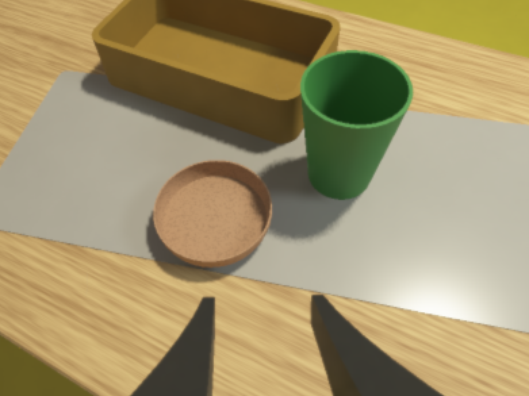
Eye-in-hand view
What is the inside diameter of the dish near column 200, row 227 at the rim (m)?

Approximately 0.099 meters

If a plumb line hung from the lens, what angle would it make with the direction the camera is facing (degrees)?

Approximately 33°

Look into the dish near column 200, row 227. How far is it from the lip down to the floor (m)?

Approximately 0.018 meters

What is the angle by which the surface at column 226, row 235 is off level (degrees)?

Approximately 0°

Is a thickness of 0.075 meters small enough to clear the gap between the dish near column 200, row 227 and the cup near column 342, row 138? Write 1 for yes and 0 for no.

0

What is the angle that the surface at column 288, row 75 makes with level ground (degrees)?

Approximately 0°

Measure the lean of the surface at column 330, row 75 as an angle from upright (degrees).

Approximately 7°

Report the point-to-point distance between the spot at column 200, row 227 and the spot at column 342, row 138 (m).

Approximately 0.148 meters

